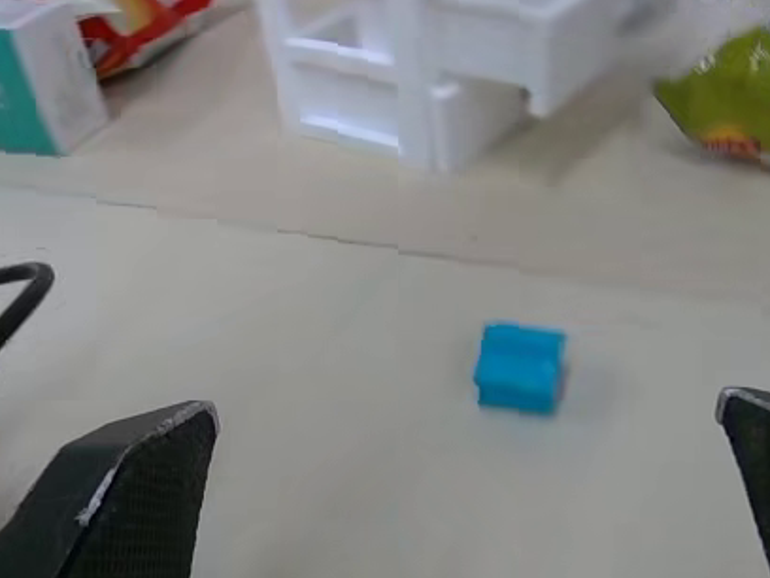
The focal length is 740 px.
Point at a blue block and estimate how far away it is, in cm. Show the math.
Position in the image: (521, 361)
Endpoints: (478, 361), (564, 374)
Size in the image = sqrt((564 - 478)^2 + (374 - 361)^2) = 87 px
True size: about 3.0 cm
Depth = focal length * true size / size in the image = 740 * 3.0 / 87 = 25.5 cm
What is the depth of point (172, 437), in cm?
8.5
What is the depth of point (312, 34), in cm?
43.0
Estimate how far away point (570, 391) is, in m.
0.27
